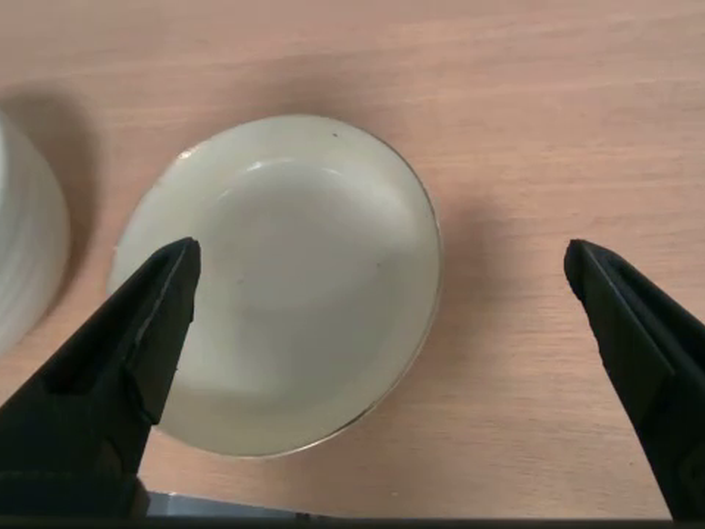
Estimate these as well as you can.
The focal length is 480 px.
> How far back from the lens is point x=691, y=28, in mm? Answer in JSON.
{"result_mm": 258}
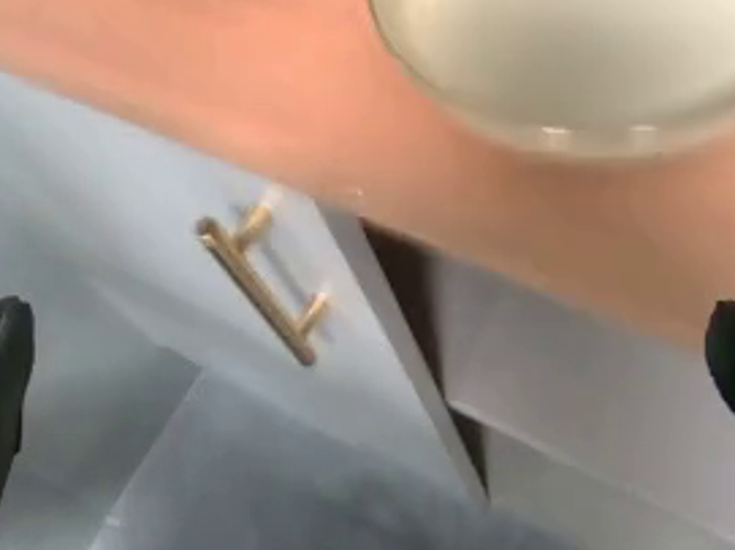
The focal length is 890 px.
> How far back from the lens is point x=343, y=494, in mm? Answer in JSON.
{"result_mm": 1022}
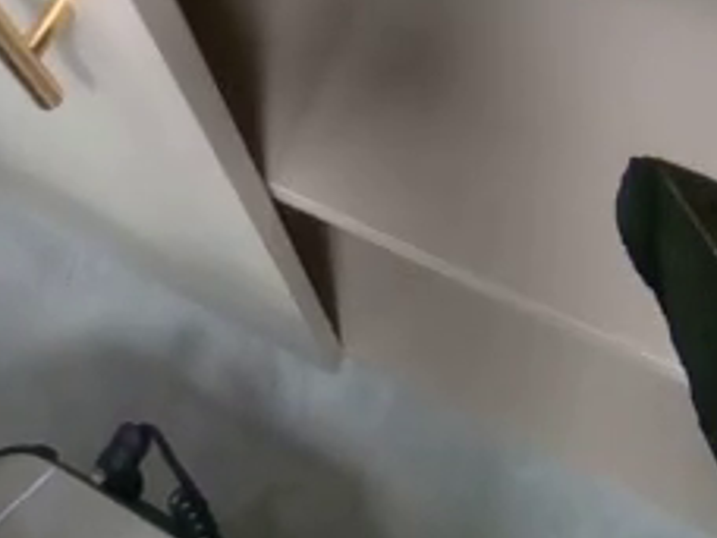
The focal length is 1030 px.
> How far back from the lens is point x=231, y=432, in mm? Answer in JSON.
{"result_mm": 886}
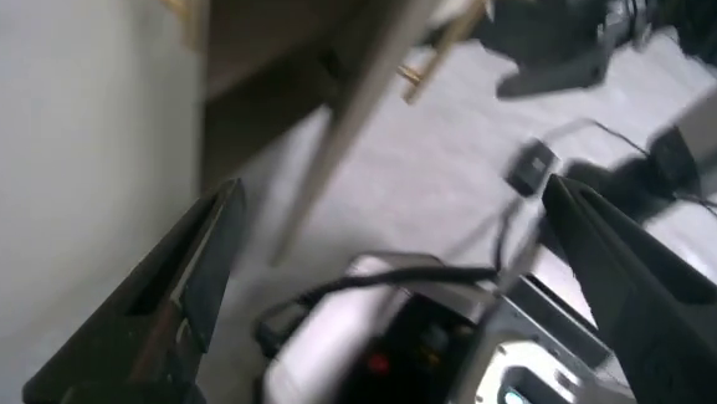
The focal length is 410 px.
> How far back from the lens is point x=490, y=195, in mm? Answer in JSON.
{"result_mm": 1101}
